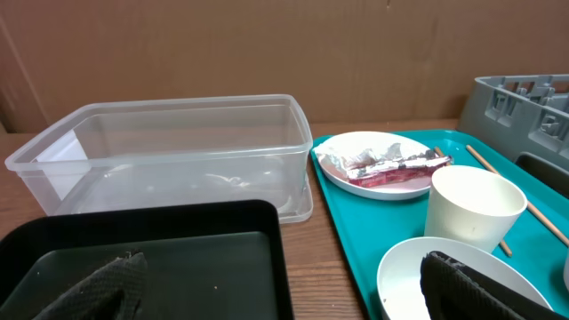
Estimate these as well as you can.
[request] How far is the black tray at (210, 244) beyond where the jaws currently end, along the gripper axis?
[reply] about 6.9 inches
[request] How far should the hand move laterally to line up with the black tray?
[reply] left 3.3 inches
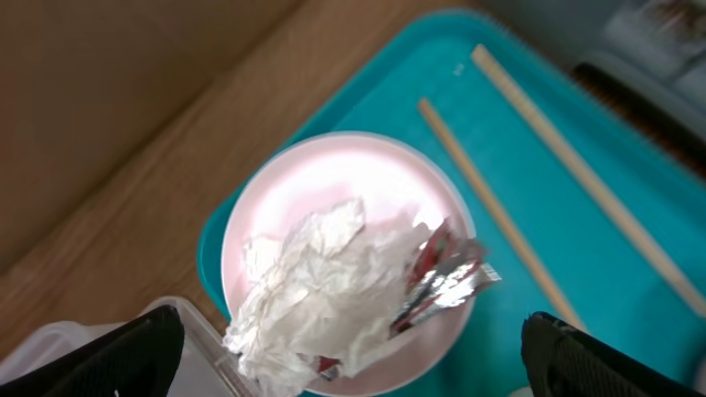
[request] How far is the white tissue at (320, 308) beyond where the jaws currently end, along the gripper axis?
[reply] about 4.6 inches
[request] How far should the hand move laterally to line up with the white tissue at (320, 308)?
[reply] left 0.9 inches
